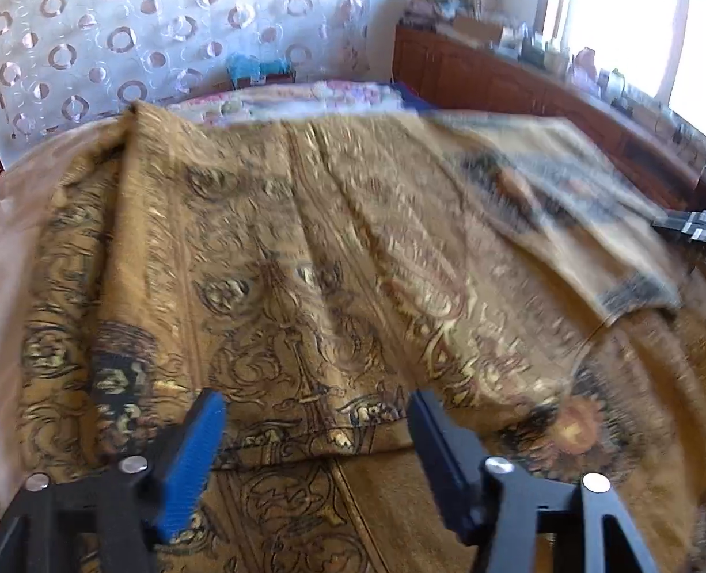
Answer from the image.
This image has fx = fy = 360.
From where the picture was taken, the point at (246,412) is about 12.1 cm away.
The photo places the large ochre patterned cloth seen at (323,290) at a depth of 15.7 cm.
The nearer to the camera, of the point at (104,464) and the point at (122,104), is the point at (104,464).
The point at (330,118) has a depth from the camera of 26.6 cm.
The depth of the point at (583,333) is 15.9 cm.
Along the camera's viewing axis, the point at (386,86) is 128.5 cm out.
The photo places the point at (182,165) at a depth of 17.9 cm.
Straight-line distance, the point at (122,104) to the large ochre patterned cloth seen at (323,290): 190.1 cm.
